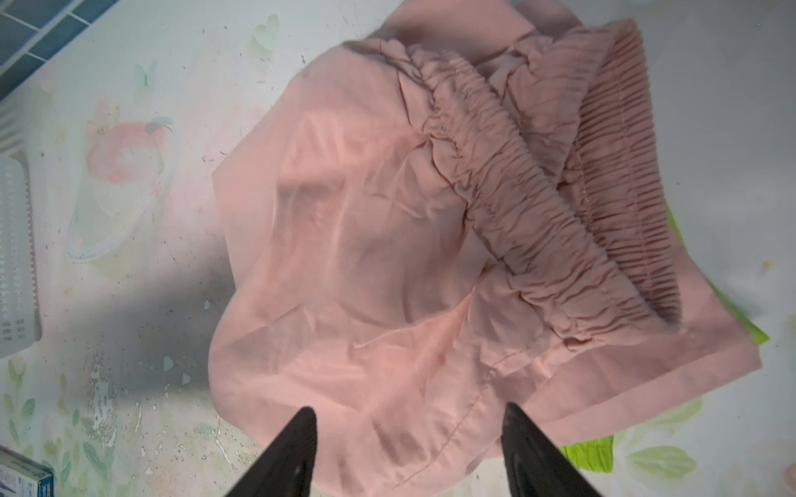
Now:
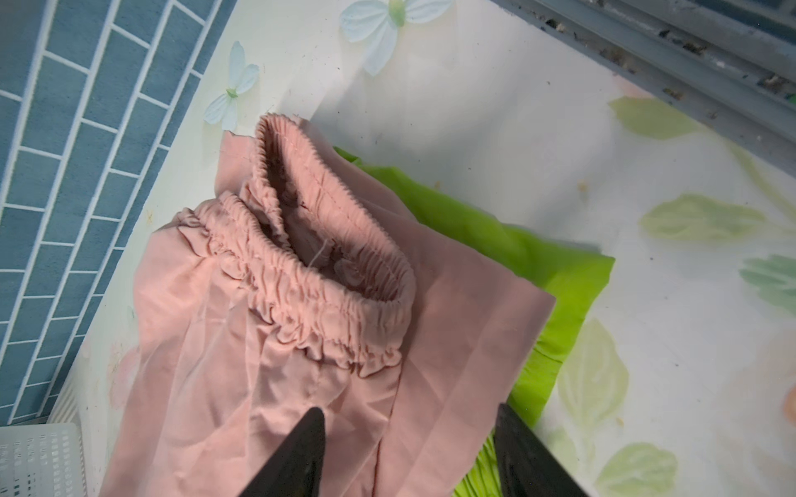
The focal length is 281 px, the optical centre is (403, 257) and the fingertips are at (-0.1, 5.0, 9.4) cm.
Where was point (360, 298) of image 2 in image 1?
[648, 309]
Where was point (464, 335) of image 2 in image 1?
[661, 353]
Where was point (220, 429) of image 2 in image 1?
[413, 327]
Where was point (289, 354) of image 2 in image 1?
[510, 299]
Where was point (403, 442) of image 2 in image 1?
[557, 398]
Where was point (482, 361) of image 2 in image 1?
[673, 383]
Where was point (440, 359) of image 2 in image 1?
[624, 357]
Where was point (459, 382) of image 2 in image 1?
[642, 385]
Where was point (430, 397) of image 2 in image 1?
[599, 379]
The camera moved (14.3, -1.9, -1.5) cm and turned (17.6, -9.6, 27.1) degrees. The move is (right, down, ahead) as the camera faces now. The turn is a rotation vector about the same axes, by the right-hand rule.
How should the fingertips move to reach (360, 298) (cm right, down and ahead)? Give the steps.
In image 1: (648, 309)
Lens distortion: small
Corrected for the turn = (648, 309) rotated by (-17.6, 9.6, -27.1) degrees = (778, 256)
Disparity in x = 778 − 360 = 418 px
Pixels from centre = 778 − 403 = 375 px
Depth = (focal length × move right − pixels from centre × move ahead) ÷ disparity = (281 × 14.3 − 375 × (-1.5)) ÷ 418 = (4018.3 − (-562.5)) ÷ 418 = 4580.8 ÷ 418 = 11.0 cm
Right of the camera = (x − centre x) × depth ÷ focal length = (360 − 403) × 11.0 ÷ 281 = -1.7 cm
Down from the camera = (y − centre y) × depth ÷ focal length = (298 − 257) × 11.0 ÷ 281 = 1.6 cm
Offset = (right, down, depth) − fingertips = (-1.7, 1.6, 11.0) − (-0.1, 5.0, 9.4) = (-1.6, -3.4, 1.6) cm
If I closed now, would that point be between the fingertips? no
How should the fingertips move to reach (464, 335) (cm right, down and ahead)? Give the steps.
In image 1: (661, 353)
Lens distortion: small
Corrected for the turn = (661, 353) rotated by (-17.6, 9.6, -27.1) degrees = (846, 297)
Disparity in x = 846 − 464 = 382 px
Pixels from centre = 846 − 403 = 443 px
Depth = (focal length × move right − pixels from centre × move ahead) ÷ disparity = (281 × 14.3 − 443 × (-1.5)) ÷ 382 = (4018.3 − (-664.5)) ÷ 382 = 4682.8 ÷ 382 = 12.3 cm
Right of the camera ≈ 2.7 cm
Down from the camera ≈ 3.2 cm
Offset = (right, down, depth) − fingertips = (2.7, 3.2, 12.3) − (-0.1, 5.0, 9.4) = (2.8, -1.8, 2.9) cm
If I closed now, would that point be between the fingertips? no
